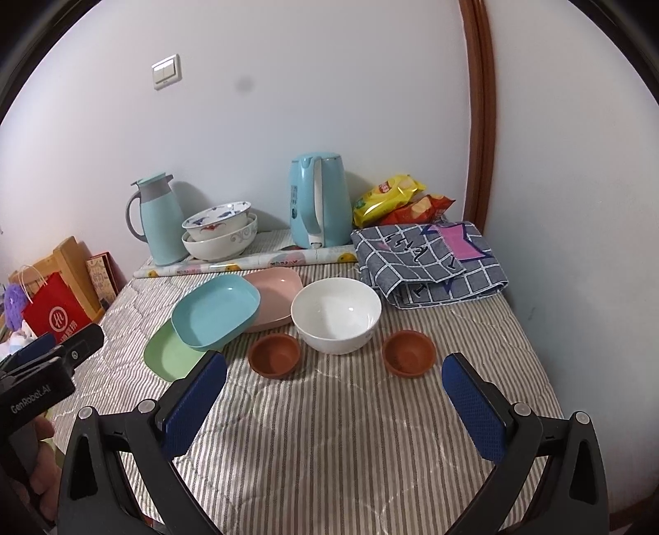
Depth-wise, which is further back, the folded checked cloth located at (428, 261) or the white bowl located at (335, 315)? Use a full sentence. Out of the folded checked cloth located at (428, 261) and the white bowl located at (335, 315), the one further from the camera is the folded checked cloth.
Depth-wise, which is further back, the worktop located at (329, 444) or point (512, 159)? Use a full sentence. Out of the worktop located at (329, 444) and point (512, 159), the one further from the camera is point (512, 159).
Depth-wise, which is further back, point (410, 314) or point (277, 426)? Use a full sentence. Out of point (410, 314) and point (277, 426), the one further from the camera is point (410, 314).
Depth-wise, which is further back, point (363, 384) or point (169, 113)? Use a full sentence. Out of point (363, 384) and point (169, 113), the one further from the camera is point (169, 113).
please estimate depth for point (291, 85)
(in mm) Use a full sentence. The distance from the camera to point (291, 85) is 464 millimeters.
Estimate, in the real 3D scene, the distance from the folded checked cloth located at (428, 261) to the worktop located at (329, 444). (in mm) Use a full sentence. Measured point to point, the folded checked cloth located at (428, 261) and the worktop located at (329, 444) are 347 millimeters apart.
